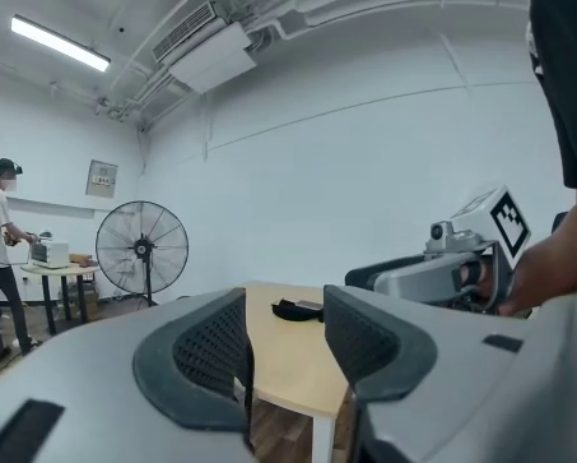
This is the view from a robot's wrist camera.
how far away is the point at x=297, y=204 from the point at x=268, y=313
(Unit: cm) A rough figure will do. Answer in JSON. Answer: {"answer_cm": 89}
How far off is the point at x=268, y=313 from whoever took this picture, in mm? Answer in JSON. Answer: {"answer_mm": 1078}
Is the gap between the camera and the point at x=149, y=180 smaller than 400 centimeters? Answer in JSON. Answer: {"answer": true}
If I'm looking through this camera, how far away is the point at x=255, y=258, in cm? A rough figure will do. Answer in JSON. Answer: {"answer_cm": 180}
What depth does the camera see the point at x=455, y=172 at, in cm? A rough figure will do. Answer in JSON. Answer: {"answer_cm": 107}
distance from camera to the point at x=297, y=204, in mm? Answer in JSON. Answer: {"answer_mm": 1609}
